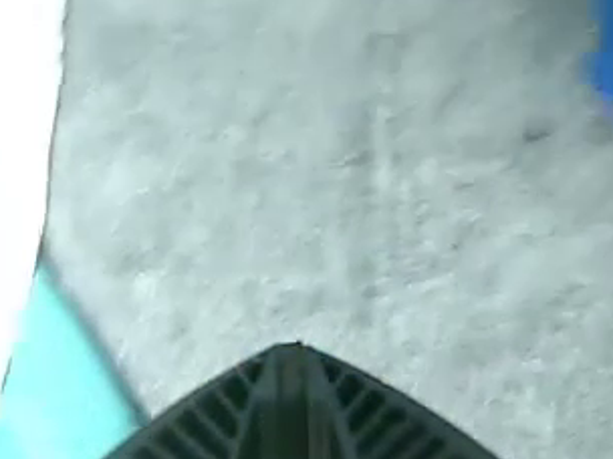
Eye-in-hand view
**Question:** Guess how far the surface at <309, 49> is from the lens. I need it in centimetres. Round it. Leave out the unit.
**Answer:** 23

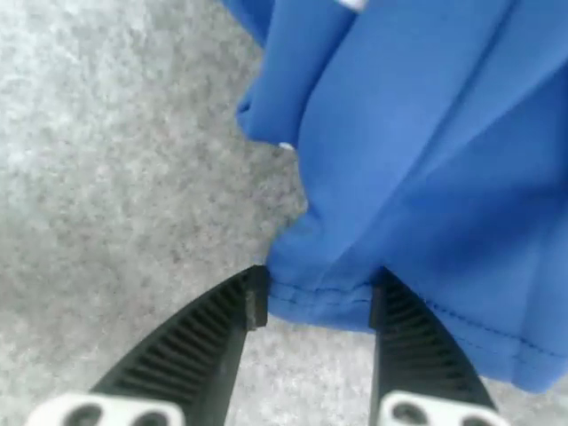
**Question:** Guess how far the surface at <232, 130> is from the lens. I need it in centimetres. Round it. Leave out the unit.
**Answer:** 12

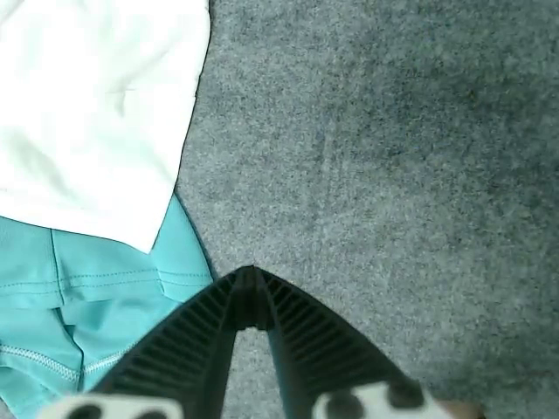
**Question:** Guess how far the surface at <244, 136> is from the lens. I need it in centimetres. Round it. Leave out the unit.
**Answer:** 24

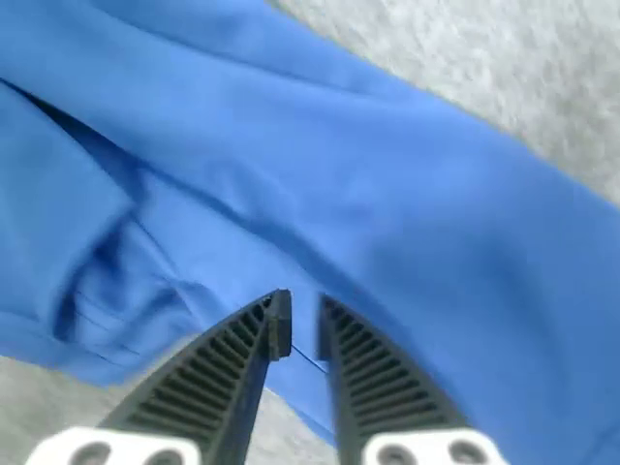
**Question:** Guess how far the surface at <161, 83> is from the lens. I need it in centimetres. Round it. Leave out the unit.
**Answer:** 17

